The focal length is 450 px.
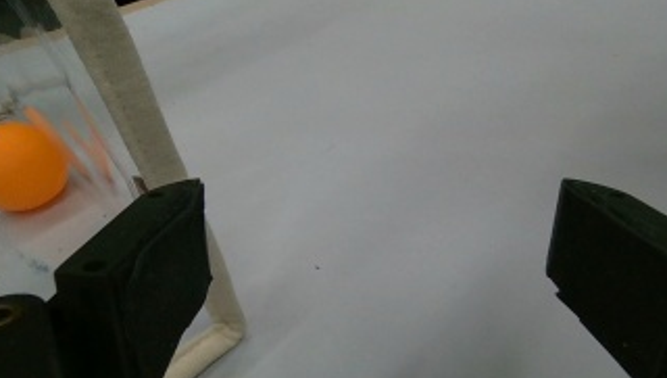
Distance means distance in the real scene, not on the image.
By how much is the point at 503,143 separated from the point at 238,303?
15.6cm

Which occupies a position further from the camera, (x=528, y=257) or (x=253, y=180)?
(x=253, y=180)

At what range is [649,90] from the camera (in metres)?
0.261

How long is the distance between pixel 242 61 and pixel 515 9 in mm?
225

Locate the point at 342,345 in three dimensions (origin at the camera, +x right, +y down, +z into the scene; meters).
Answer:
(0.003, 0.053, 0.150)

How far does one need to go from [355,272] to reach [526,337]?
0.211ft

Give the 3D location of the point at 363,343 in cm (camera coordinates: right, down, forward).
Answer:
(1.0, 5.2, 15.0)

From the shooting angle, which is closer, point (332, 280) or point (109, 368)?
point (109, 368)

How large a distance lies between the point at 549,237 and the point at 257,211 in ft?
0.407

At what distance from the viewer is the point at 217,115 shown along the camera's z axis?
272mm

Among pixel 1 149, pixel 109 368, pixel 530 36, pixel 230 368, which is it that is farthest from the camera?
pixel 530 36

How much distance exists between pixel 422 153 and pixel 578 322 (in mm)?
109

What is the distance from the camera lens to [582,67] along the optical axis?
28.6 centimetres

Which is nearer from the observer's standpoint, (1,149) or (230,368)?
(230,368)

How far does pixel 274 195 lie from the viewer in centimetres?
21.3

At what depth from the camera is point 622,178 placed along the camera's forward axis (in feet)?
0.668

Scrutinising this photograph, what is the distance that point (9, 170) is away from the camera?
0.198 metres

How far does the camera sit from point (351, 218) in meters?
0.197

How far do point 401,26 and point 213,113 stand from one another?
170 millimetres

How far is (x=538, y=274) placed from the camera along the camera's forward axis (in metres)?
0.166

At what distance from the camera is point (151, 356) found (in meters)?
0.074

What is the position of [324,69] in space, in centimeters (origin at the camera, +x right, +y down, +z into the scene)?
(-0.6, -8.0, 30.8)

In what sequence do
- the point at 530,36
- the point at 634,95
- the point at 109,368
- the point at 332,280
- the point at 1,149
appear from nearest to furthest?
the point at 109,368
the point at 332,280
the point at 1,149
the point at 634,95
the point at 530,36
